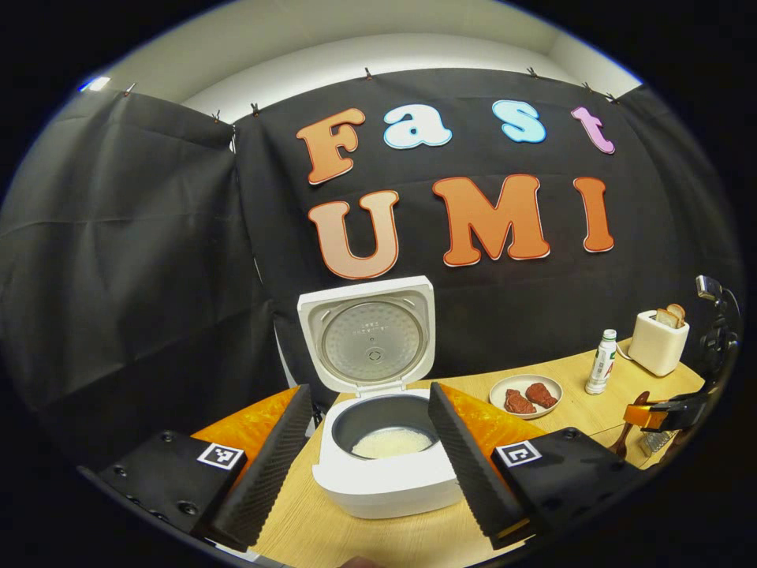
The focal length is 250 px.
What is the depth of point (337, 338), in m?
0.450
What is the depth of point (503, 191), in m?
0.636
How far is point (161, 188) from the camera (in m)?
0.527
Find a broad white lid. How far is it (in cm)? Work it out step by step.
Location: (367, 322)
Edge pixels: (307, 344), (434, 329)
Apparent size = sqrt((434 - 307)^2 + (344 - 329)^2) = 128 px
Real size: about 23.4 cm
Distance = focal length * real size / apparent size = 250 * 23.4 / 128 = 45.7 cm
